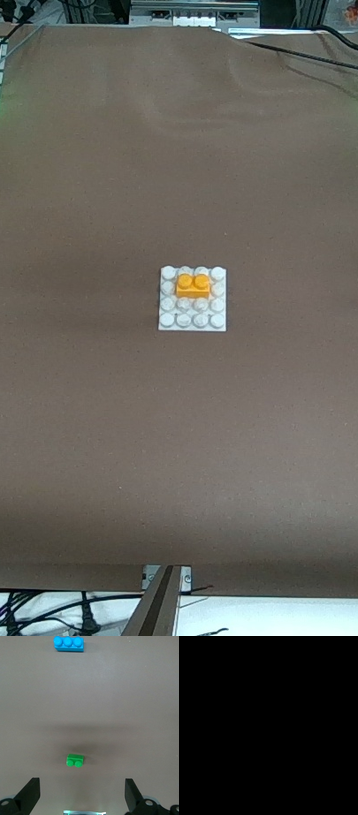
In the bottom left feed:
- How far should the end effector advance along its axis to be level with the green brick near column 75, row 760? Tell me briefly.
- Around 38.9 centimeters forward.
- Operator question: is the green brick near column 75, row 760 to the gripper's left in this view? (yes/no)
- yes
